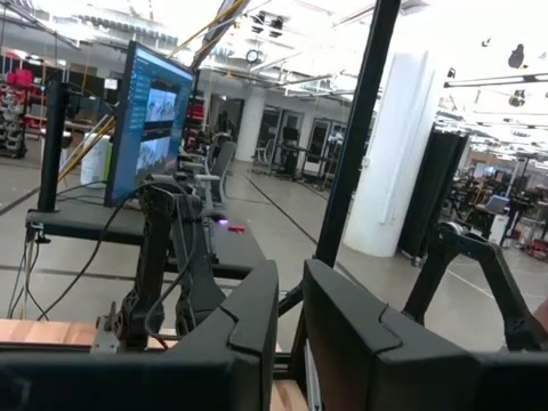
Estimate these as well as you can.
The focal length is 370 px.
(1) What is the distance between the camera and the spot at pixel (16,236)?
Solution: 120.1 in
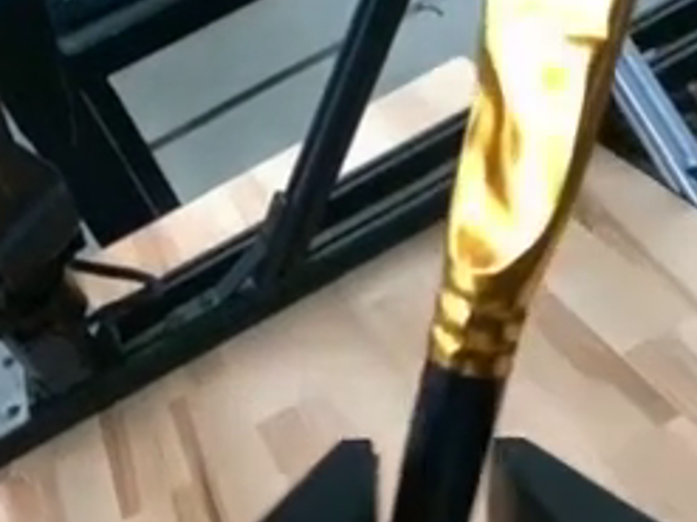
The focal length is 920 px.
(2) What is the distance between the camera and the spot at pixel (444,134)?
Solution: 24.8 in
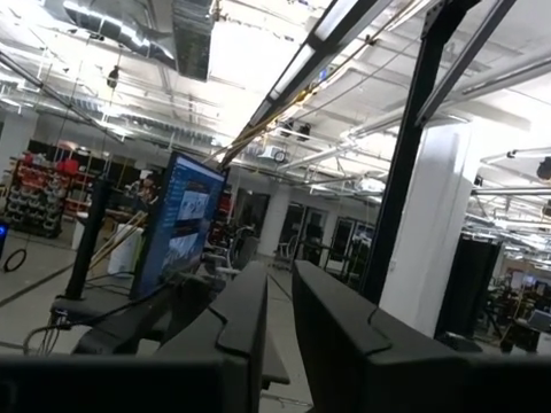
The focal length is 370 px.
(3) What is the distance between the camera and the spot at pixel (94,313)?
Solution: 42.8 in
